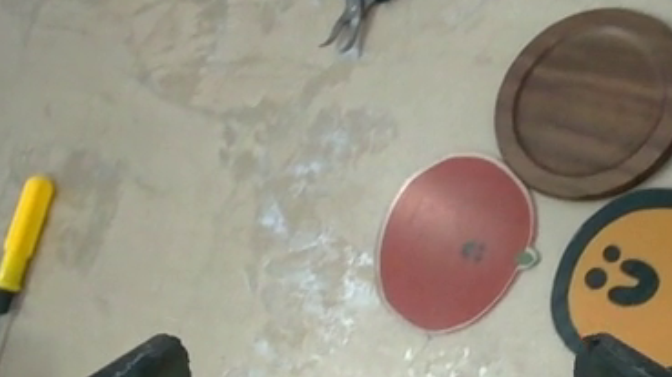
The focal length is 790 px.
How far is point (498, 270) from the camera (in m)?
0.36
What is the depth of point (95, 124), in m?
0.55
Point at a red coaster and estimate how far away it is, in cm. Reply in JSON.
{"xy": [458, 234], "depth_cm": 37.8}
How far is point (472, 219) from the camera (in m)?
0.38
